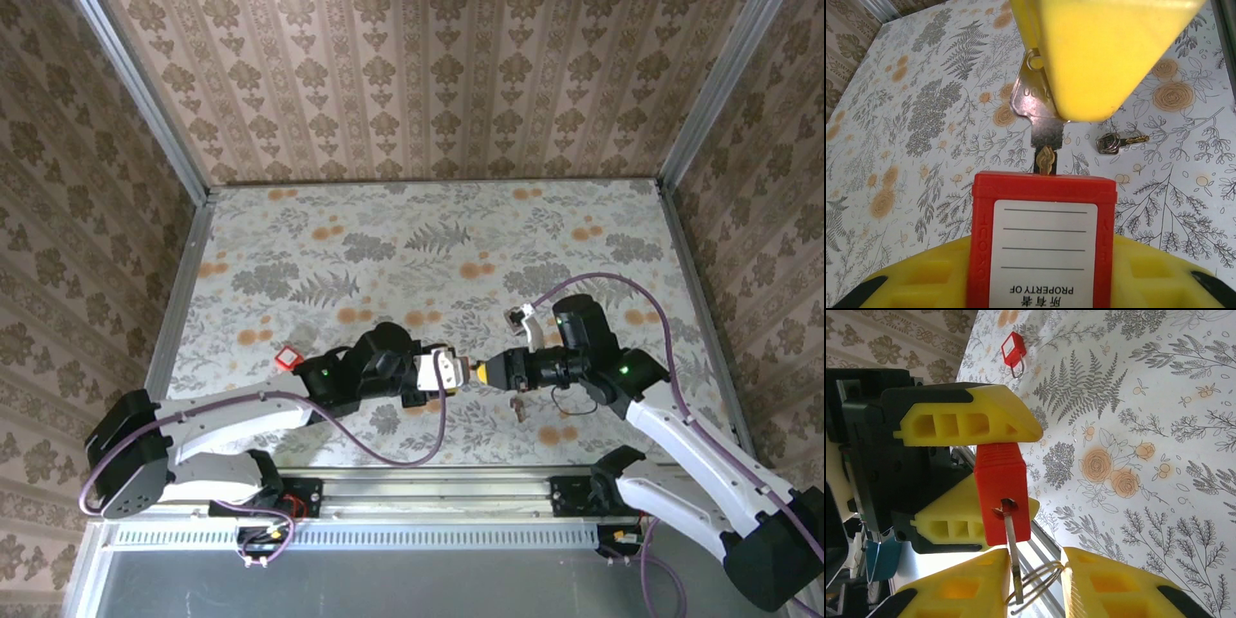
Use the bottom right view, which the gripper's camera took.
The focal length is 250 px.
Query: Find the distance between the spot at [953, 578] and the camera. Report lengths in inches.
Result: about 2.8 in
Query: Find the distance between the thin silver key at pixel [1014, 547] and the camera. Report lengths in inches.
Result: about 3.5 in
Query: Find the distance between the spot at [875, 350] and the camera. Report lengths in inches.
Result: about 23.4 in
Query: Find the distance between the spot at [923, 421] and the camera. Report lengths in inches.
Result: about 4.5 in
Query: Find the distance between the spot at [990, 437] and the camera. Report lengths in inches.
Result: about 4.6 in
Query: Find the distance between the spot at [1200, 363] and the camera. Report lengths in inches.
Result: about 8.6 in
